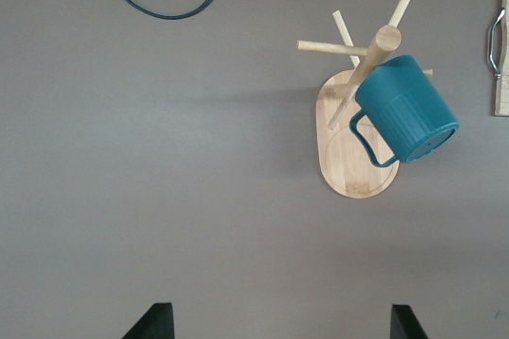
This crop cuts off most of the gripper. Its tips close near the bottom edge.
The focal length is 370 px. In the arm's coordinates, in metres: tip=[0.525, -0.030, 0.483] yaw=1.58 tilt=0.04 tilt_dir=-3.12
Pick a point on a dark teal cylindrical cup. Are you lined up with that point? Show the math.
Dark teal cylindrical cup: pixel (398, 97)
Where the gripper would land: (300, 210)
Gap right in the image ≈ 0.104 m
Gap up in the image ≈ 0.139 m
Image right, in the arm's axes = (cos(yaw), sin(yaw)) = (cos(1.58), sin(1.58)) = (-0.009, 1.000)
Image up, in the arm's axes = (-sin(yaw), cos(yaw)) = (-1.000, -0.009)
Move = gap right × image right + gap up × image up = 0.104 × (-0.009, 1.000) + 0.139 × (-1.000, -0.009) = (-0.140, 0.103) m
Target = tip + move = (0.525, -0.030) + (-0.140, 0.103) = (0.385, 0.073) m
Distance to move = √((-0.140)² + 0.103²) = 0.174 m
Lined up (within 0.02 m)? 0.174 ≥ 0.02, so no
